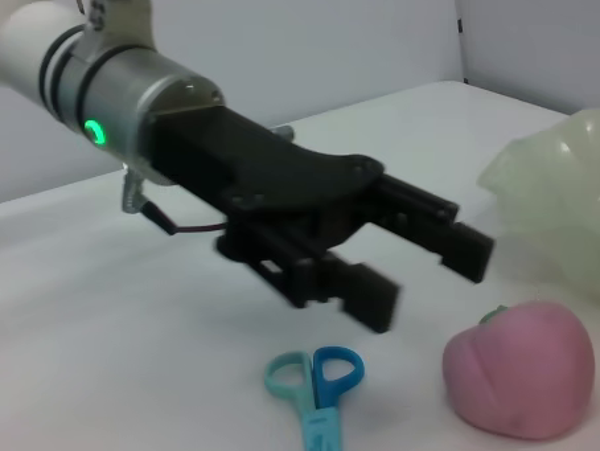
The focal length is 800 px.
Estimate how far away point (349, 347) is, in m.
0.449
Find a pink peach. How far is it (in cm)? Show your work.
Pixel: (518, 369)
Endpoints: (443, 371), (594, 371)
Apparent size = 594 - 443 = 151 px
True size: about 6.5 cm
Depth = focal length * true size / apparent size = 800 * 6.5 / 151 = 34.4 cm
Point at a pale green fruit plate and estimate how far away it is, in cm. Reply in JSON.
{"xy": [595, 188], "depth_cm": 53.2}
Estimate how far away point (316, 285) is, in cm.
29.7
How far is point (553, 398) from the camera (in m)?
0.341
